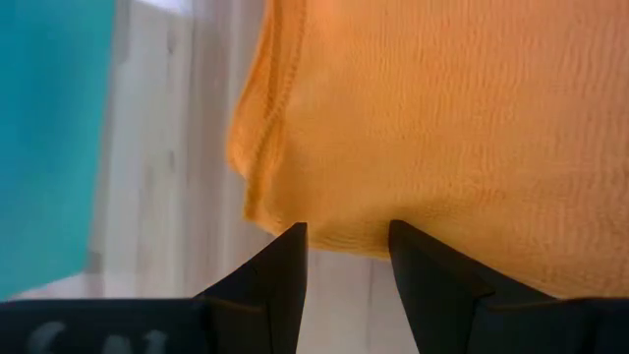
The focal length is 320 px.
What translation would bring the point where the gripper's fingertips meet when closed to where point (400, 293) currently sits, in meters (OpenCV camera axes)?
(0.015, 0.015, -0.015)

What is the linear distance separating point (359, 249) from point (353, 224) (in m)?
0.01

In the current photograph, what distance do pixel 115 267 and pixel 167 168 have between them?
0.330 feet

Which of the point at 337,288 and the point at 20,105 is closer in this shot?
the point at 337,288

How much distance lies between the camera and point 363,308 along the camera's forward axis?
140 millimetres

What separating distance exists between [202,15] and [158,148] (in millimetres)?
96

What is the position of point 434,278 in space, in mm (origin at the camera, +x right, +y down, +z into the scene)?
(27, 22, 72)

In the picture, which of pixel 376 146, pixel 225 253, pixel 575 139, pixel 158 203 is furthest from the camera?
pixel 158 203

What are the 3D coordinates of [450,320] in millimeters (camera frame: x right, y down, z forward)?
(28, 29, 66)

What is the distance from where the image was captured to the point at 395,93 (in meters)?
0.13

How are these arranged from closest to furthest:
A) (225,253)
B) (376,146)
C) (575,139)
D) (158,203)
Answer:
(575,139) < (376,146) < (225,253) < (158,203)

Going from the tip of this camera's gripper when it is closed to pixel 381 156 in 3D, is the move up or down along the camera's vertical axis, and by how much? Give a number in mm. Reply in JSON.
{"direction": "up", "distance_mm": 29}

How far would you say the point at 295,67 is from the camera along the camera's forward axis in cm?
16.0

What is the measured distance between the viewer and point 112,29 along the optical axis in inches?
10.05

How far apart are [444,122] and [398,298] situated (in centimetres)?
7.3

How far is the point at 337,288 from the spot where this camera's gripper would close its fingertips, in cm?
4.8

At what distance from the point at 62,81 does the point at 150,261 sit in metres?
0.14

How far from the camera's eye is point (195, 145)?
0.674 ft

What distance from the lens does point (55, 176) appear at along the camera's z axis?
0.23 metres

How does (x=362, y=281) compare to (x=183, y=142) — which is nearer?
(x=362, y=281)

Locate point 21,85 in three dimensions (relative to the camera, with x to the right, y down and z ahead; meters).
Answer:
(-0.190, -0.061, 0.203)

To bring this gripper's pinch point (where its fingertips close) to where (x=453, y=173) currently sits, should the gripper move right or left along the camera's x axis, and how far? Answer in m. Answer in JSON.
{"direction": "right", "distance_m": 0.040}

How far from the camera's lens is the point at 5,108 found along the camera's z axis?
0.20m

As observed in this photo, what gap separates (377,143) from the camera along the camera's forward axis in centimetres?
13.5

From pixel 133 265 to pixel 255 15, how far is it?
0.20m

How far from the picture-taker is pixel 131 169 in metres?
0.24

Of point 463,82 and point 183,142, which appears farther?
point 183,142
